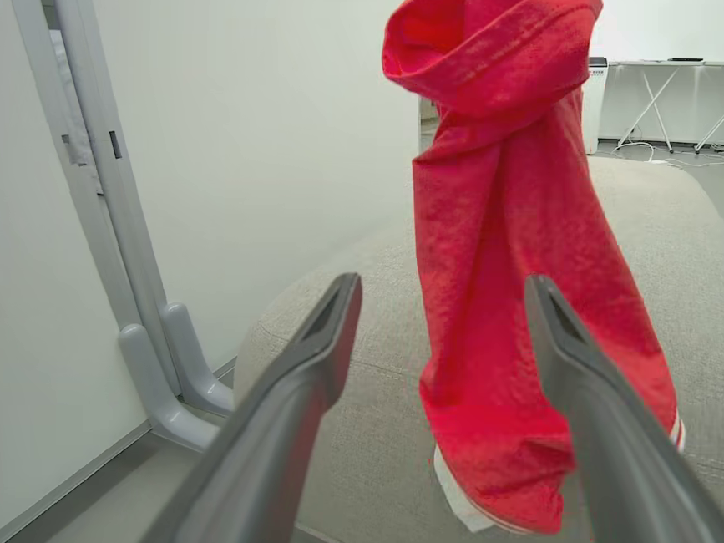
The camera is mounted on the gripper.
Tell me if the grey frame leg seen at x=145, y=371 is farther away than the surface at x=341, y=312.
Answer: Yes.
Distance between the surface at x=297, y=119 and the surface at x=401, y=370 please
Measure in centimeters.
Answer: 66 centimeters.
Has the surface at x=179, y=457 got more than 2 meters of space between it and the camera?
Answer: No.
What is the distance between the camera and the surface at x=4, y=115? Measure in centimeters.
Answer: 48 centimeters.
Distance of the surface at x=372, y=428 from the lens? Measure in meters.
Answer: 0.34 meters.
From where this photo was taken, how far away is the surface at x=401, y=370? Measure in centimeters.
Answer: 34 centimeters.
